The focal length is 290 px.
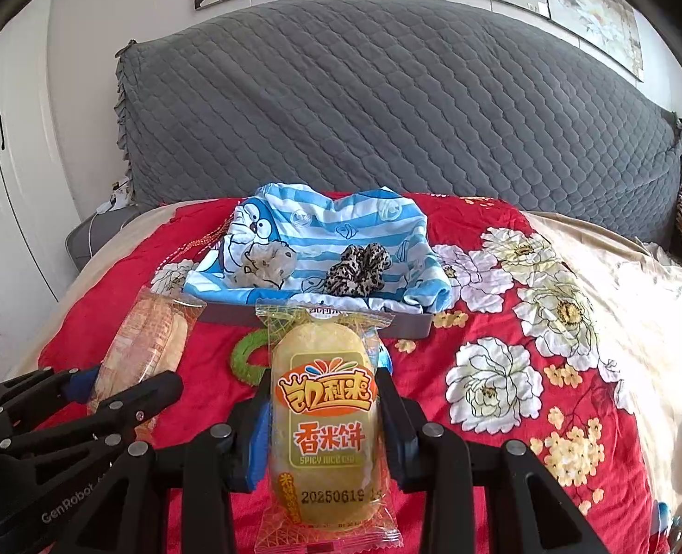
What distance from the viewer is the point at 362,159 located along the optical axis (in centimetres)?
66.2

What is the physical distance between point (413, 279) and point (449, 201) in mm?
316

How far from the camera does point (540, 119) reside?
0.534m

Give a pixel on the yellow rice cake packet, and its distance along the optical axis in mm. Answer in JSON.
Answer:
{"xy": [326, 419], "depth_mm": 86}

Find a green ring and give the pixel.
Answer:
(243, 354)

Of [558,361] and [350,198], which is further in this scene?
[350,198]

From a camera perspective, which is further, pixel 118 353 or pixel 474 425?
pixel 474 425

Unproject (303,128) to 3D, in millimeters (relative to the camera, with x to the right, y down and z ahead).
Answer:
(-87, -370, 635)

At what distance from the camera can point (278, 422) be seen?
86 mm

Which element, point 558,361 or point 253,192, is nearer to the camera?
point 558,361

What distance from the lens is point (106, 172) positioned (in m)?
0.947

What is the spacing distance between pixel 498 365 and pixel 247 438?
266 mm

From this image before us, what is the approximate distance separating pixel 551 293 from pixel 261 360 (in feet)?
1.272

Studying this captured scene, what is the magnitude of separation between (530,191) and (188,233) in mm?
853

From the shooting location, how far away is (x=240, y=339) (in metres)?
0.317

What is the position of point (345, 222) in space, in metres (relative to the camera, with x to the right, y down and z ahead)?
(0.008, -0.088, 0.450)

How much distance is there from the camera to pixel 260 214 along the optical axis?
47.1cm

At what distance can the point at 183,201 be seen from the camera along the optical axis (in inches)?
29.16

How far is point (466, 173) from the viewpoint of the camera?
2.117ft
